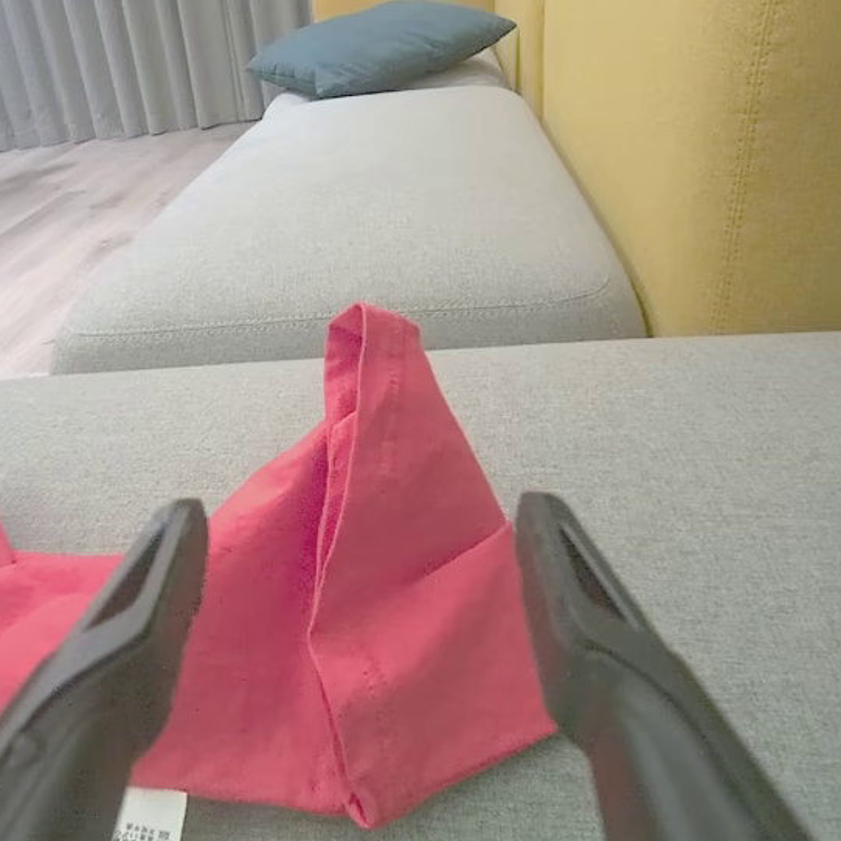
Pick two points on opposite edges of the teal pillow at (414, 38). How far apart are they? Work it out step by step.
Real size ≈ 53.1 cm
Endpoints: (267, 82), (495, 14)
Apparent size = √((495 − 267)² + (82 − 14)²) = 238 px
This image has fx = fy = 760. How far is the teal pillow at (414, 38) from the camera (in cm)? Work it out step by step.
Distance from the camera = focal length × real size / apparent size = 760 × 53.1 / 238 = 169.6 cm
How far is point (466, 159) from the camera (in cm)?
97.6
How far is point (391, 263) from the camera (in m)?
0.702
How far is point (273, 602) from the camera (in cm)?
23.2
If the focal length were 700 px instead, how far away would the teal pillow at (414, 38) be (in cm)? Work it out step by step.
Distance from the camera = focal length × real size / apparent size = 700 × 53.1 / 238 = 156.2 cm
